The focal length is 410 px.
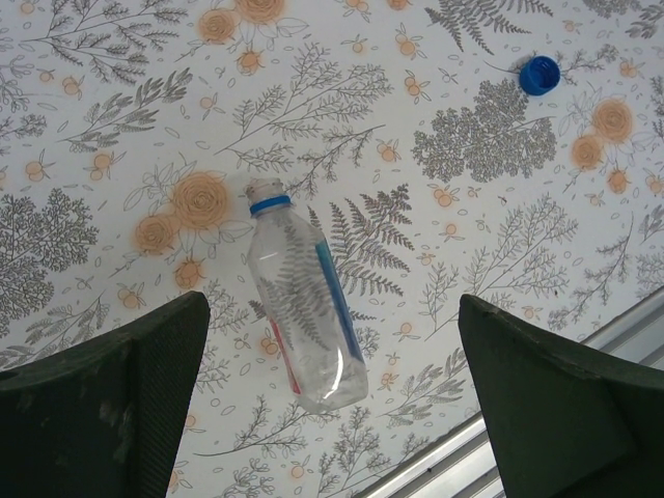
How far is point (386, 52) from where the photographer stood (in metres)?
0.340

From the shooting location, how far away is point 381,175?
0.331 metres

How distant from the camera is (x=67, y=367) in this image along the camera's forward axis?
3.15 inches

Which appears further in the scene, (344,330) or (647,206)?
(647,206)

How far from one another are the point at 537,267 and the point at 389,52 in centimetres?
22.1

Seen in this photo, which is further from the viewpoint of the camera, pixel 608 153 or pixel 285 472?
pixel 608 153

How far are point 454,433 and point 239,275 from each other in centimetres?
21.2

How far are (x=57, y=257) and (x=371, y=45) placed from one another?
0.976ft

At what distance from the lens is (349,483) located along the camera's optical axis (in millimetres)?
308

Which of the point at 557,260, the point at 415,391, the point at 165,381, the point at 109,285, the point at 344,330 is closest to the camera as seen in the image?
the point at 165,381

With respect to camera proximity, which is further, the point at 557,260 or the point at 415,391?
the point at 557,260

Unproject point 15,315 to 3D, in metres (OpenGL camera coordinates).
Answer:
(-0.224, -0.047, -0.288)

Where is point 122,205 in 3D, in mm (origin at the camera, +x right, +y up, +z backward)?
(-154, 33, -303)

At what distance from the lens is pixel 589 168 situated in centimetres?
35.6

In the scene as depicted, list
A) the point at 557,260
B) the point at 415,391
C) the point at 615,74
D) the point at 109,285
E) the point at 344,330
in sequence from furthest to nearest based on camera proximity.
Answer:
the point at 615,74 → the point at 557,260 → the point at 415,391 → the point at 109,285 → the point at 344,330

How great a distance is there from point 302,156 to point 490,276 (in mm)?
183

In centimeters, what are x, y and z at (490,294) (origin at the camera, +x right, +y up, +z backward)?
(13.4, -3.7, -33.5)

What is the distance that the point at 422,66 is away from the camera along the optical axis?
1.126ft

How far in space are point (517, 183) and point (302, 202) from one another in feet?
0.606

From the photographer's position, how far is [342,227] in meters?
0.323

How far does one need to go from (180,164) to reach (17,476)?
276 millimetres

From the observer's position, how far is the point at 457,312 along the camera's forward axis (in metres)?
0.330

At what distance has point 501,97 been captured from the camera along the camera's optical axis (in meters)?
0.351
